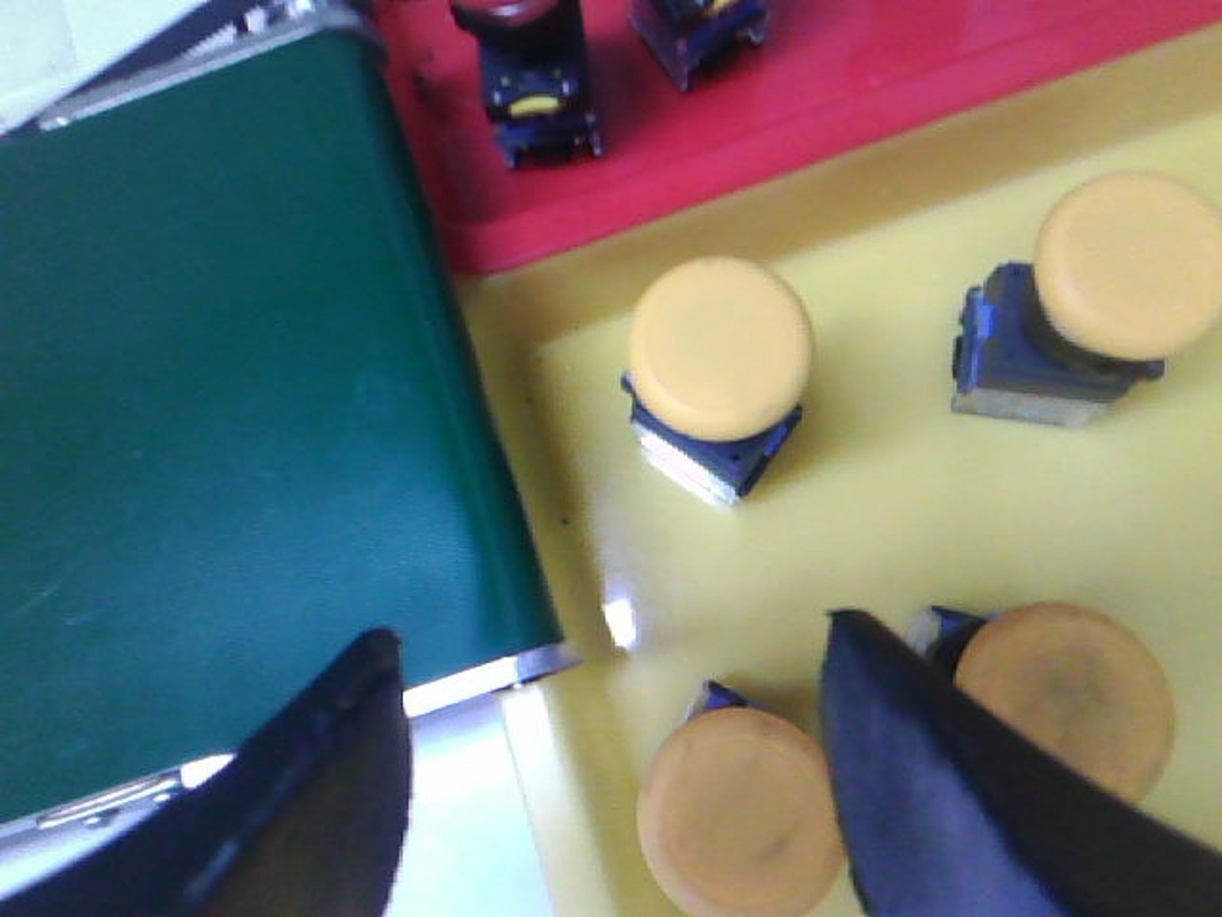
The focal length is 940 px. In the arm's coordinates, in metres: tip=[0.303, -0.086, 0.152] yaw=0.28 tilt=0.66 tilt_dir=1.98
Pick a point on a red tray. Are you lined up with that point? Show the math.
Red tray: pixel (846, 75)
Where the gripper would land if lowered vertically: (682, 708)
Offset right in the image ≈ 0.057 m
Offset up in the image ≈ 0.179 m
Image right, in the arm's axes = (cos(yaw), sin(yaw)) = (cos(0.28), sin(0.28)) = (0.961, 0.276)
Image up, in the arm's axes = (-sin(yaw), cos(yaw)) = (-0.276, 0.961)
Move = offset right · image right + offset up · image up = 0.057 · (0.961, 0.276) + 0.179 · (-0.276, 0.961) = (0.005, 0.188) m
Goal = tip + move = (0.303, -0.086) + (0.005, 0.188) = (0.308, 0.102) m
Distance to move = √(0.005² + 0.188²) = 0.188 m
Lined up (within 0.02 m)? 0.188 ≥ 0.02, so no
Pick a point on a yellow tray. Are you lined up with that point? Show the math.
Yellow tray: pixel (902, 505)
Where the gripper would land if lowered vertically: (682, 708)
Offset right in the image ≈ 0.062 m
Offset up in the image ≈ 0.052 m
Image right, in the arm's axes = (cos(yaw), sin(yaw)) = (cos(0.28), sin(0.28)) = (0.961, 0.276)
Image up, in the arm's axes = (-sin(yaw), cos(yaw)) = (-0.276, 0.961)
Move = offset right · image right + offset up · image up = 0.062 · (0.961, 0.276) + 0.052 · (-0.276, 0.961) = (0.045, 0.067) m
Goal = tip + move = (0.303, -0.086) + (0.045, 0.067) = (0.348, -0.019) m
Distance to move = √(0.045² + 0.067²) = 0.081 m
Lined up (within 0.02 m)? 0.081 ≥ 0.02, so no
